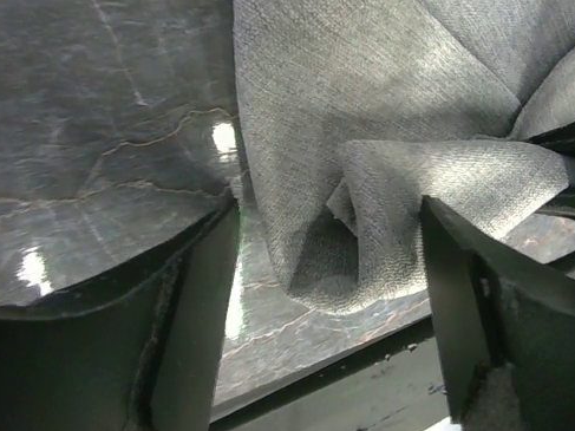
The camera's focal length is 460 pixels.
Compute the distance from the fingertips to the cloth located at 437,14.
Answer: 7.4 centimetres
